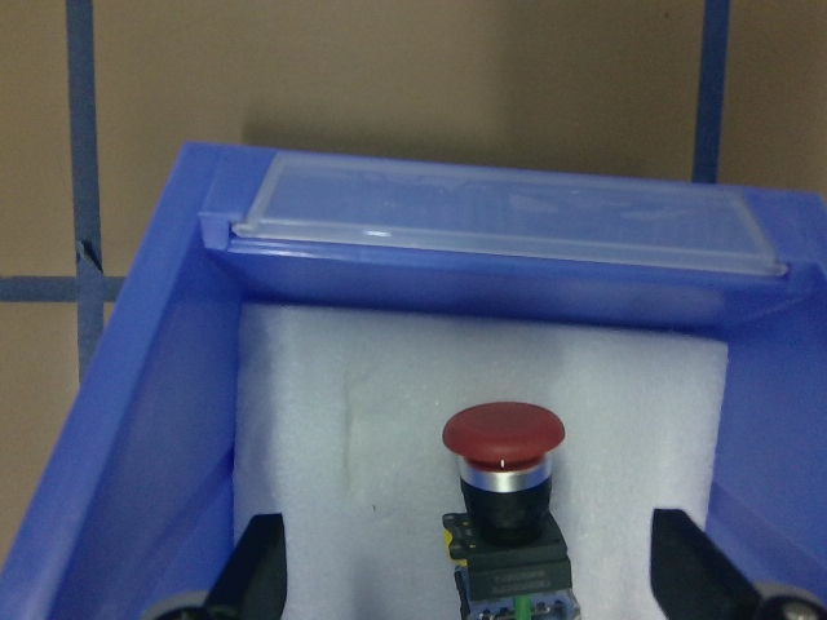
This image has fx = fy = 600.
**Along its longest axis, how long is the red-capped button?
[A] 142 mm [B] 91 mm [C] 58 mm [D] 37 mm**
[D] 37 mm

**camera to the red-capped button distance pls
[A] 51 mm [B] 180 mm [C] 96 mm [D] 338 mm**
[B] 180 mm

